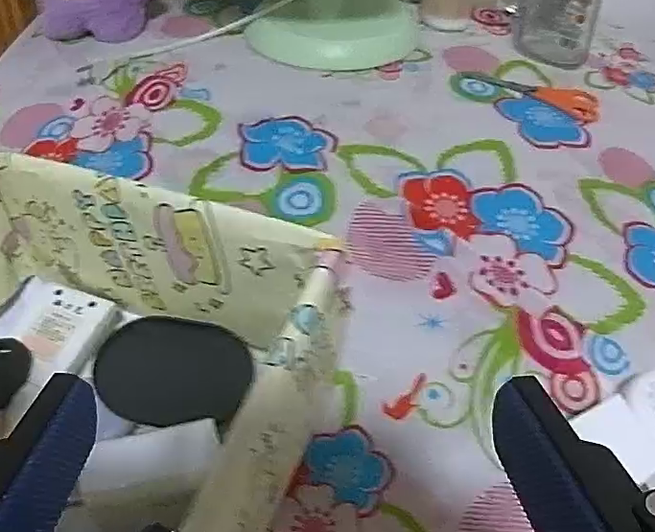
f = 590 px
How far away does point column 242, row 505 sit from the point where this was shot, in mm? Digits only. 168
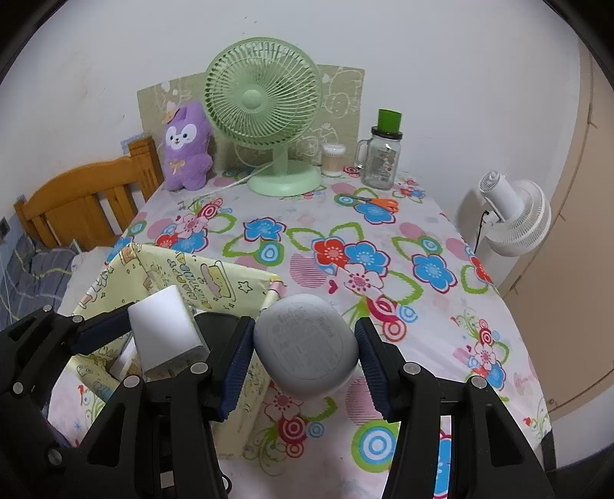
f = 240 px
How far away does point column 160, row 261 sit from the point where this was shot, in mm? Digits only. 220
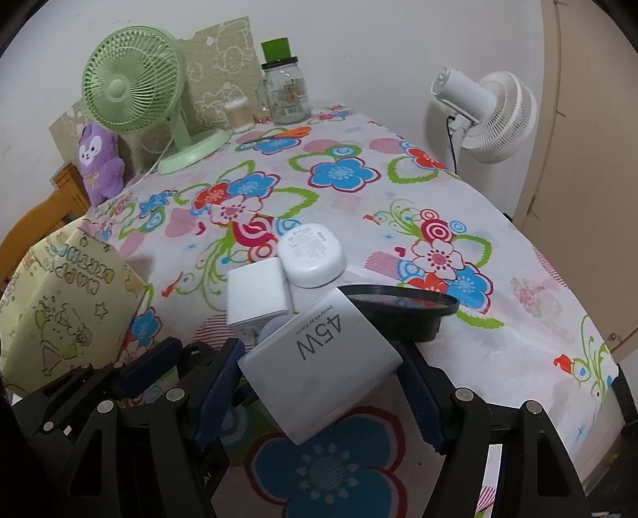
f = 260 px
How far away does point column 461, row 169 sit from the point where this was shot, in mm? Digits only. 832
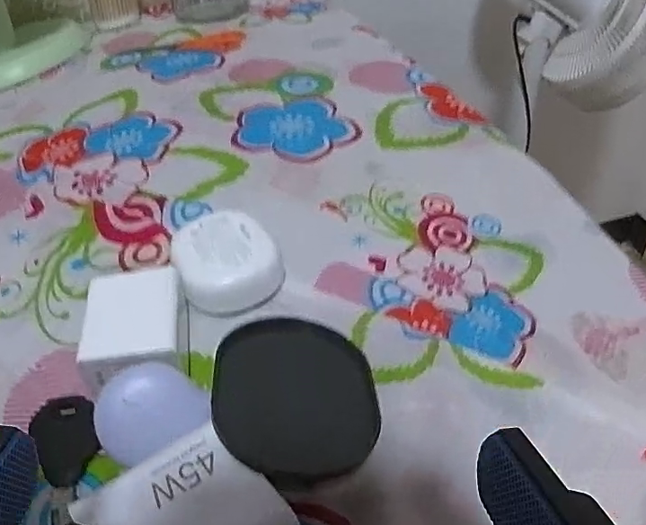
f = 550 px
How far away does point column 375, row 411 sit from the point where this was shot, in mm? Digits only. 176
